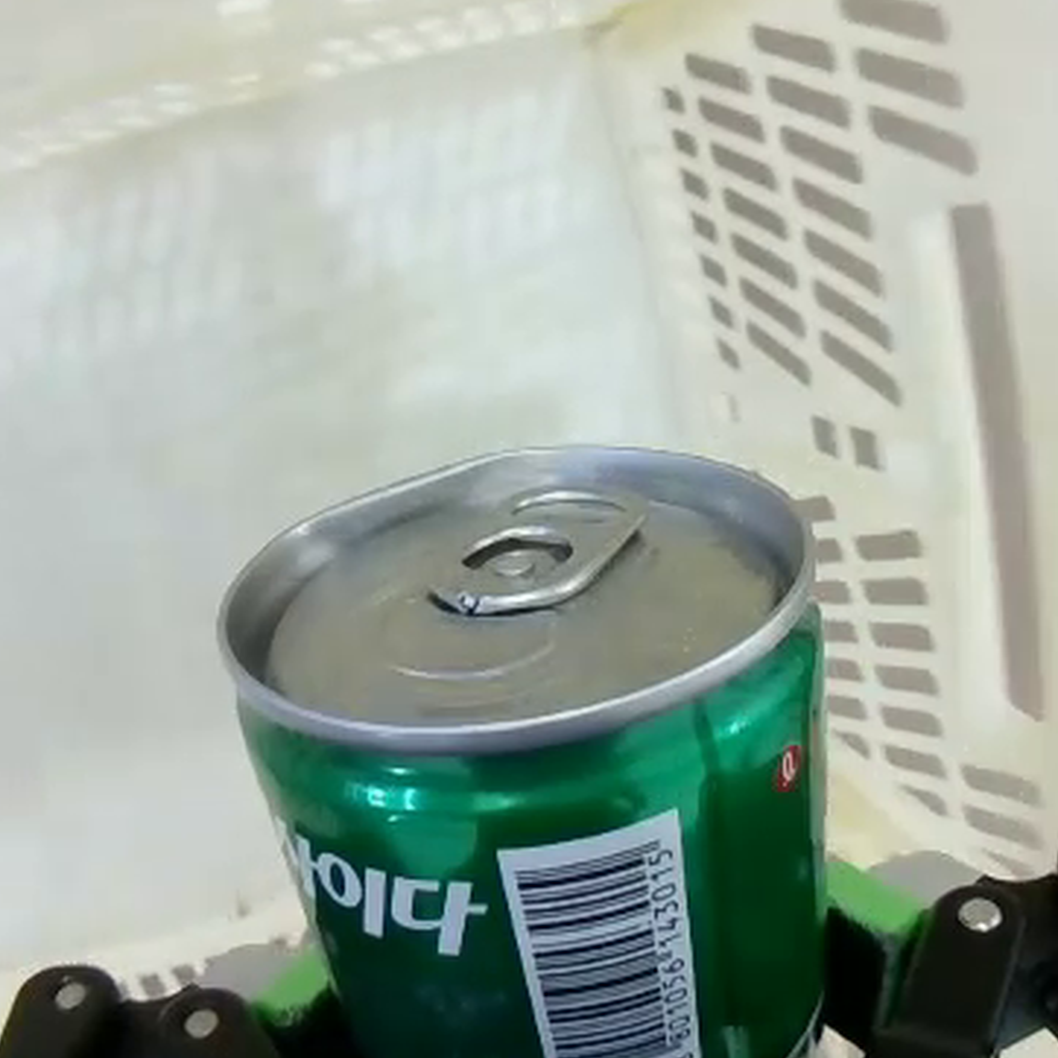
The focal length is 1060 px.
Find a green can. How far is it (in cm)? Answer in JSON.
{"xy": [530, 705], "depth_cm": 8.4}
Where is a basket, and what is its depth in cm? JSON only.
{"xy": [752, 130], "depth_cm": 23.0}
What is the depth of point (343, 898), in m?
0.09
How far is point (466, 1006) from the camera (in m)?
0.09
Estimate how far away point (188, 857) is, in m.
0.31
